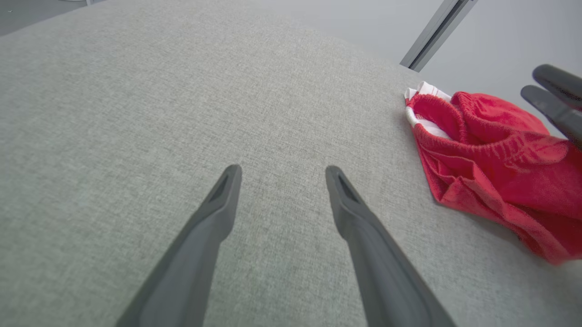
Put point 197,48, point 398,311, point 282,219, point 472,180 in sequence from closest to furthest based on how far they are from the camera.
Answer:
point 398,311 → point 282,219 → point 472,180 → point 197,48

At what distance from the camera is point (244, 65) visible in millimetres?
218

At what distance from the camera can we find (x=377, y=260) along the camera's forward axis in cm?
6.3

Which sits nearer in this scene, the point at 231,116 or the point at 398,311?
the point at 398,311

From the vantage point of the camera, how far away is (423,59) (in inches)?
24.85

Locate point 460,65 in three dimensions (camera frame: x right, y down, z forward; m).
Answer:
(0.473, -0.255, 0.606)

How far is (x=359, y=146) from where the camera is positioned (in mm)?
187

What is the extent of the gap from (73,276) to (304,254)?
4.26 inches

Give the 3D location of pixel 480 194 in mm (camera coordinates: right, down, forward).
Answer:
(136, 27, 155)

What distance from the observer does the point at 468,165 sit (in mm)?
162

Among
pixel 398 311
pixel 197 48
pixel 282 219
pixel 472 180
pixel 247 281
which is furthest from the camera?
pixel 197 48

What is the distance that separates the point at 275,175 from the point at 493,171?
15.7cm

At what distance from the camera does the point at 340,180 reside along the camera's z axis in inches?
3.73

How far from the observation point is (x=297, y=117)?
188 mm

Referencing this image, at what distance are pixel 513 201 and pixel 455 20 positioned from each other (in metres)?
0.600

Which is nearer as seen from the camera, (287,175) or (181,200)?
(181,200)

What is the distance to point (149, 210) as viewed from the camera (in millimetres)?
118

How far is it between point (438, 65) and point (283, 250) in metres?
0.729

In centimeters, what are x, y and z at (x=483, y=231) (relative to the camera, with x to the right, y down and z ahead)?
(14.9, 5.8, 16.8)

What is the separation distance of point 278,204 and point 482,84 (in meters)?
0.774

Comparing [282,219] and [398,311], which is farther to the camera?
[282,219]

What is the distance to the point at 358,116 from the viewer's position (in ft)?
0.702

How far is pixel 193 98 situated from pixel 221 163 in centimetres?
6.4
